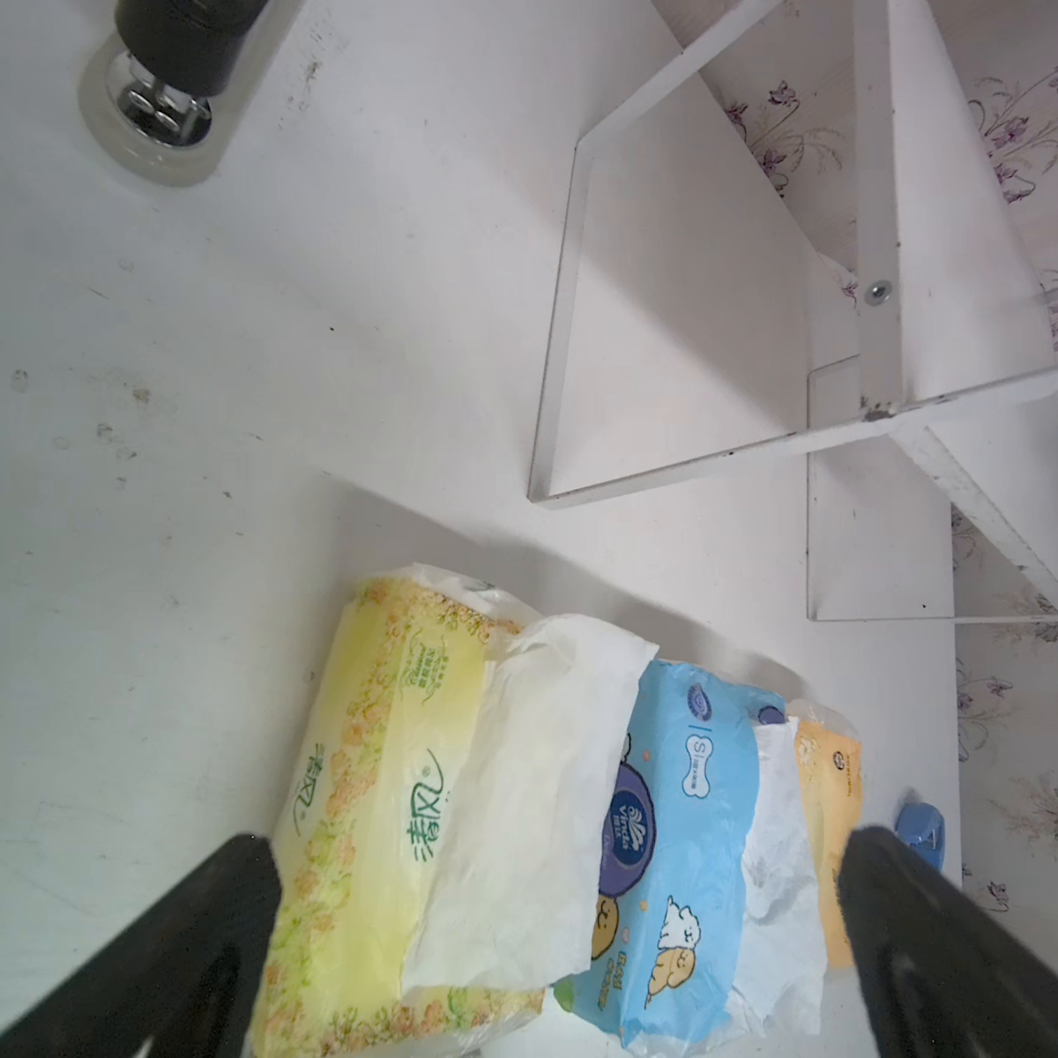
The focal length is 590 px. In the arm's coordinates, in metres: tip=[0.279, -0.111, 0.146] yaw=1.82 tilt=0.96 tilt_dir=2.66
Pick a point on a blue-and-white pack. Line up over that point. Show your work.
Blue-and-white pack: at (654, 986)
Where the gripper would land: (305, 762)
Error right in the picture ≈ 0.133 m
Error up in the picture ≈ -0.091 m
Picture right, in the arm's axes = (cos(yaw), sin(yaw)) = (cos(1.82), sin(1.82)) = (-0.247, 0.969)
Picture up, in the arm's axes = (-sin(yaw), cos(yaw)) = (-0.969, -0.247)
Move = error right · picture right + error up · picture up = 0.133 · (-0.247, 0.969) + (-0.091) · (-0.969, -0.247) = (0.055, 0.151) m
New position = tip + move = (0.279, -0.111) + (0.055, 0.151) = (0.334, 0.040) m
Distance to move = √(0.055² + 0.151²) = 0.161 m
Already lined up (within 0.02 m)? 0.161 ≥ 0.02, so no
